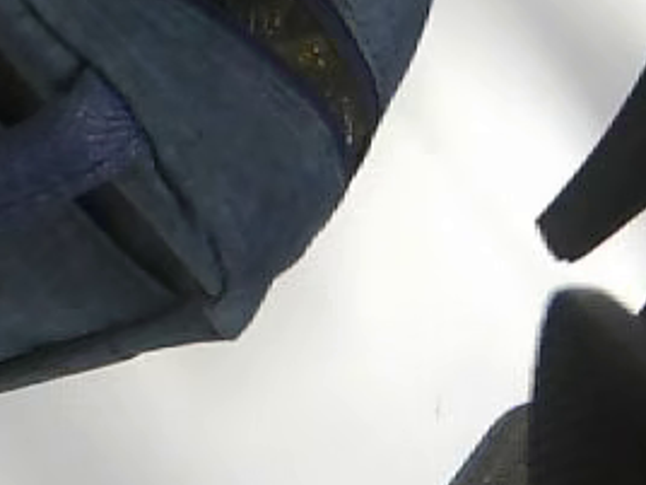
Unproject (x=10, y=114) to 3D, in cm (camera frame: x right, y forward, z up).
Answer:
(-6.3, 23.5, 2.5)

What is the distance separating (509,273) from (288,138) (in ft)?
0.963

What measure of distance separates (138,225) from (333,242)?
0.801ft

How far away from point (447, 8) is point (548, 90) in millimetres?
66

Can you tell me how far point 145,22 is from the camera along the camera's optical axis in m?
0.221

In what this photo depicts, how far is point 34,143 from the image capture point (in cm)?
20.2

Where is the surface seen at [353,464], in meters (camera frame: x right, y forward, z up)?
(0.010, 0.451, -0.080)

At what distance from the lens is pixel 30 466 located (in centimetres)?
37.9

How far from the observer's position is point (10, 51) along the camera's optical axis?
0.213 metres

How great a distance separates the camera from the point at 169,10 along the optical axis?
227 millimetres

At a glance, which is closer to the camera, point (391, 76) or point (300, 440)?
point (391, 76)

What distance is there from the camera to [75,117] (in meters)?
0.203

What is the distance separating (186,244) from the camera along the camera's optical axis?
0.227m

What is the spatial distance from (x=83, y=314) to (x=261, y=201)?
0.073m

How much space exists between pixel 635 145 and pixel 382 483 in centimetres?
19.1

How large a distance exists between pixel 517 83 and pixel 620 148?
0.812 ft

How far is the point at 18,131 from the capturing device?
8.02 inches

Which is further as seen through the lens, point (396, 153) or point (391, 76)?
point (396, 153)

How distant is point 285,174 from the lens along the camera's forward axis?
242 millimetres

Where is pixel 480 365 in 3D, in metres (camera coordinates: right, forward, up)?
(0.063, 0.499, -0.049)
